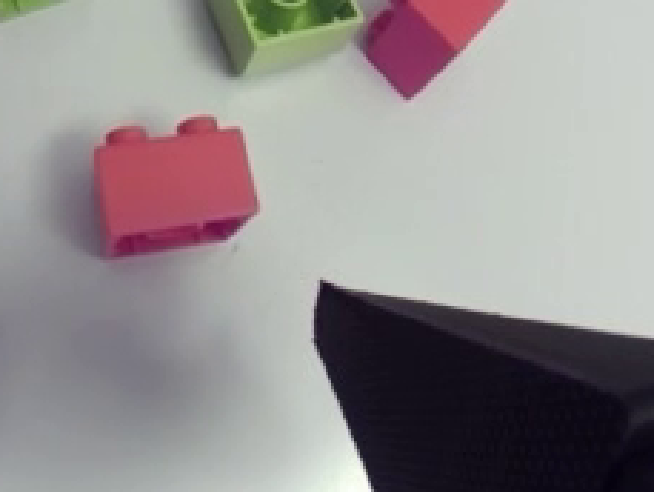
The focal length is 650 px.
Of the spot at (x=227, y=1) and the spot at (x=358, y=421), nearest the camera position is the spot at (x=358, y=421).
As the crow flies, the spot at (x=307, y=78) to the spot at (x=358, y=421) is 10.6 cm.
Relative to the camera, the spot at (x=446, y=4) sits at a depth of 16.0 cm.
